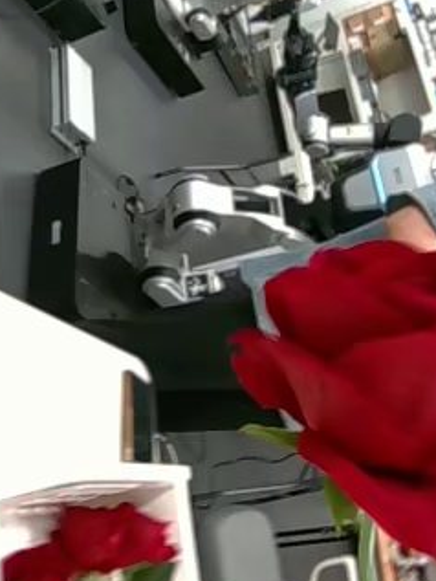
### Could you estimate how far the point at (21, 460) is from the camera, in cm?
75.1 cm or so.

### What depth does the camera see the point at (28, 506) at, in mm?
The point at (28, 506) sits about 720 mm away.

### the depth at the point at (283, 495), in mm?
Roughly 3597 mm.

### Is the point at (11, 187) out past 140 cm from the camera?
yep

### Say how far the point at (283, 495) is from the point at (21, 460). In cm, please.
It comes to 300.0 cm.

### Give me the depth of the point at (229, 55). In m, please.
I'd say 5.392 m.

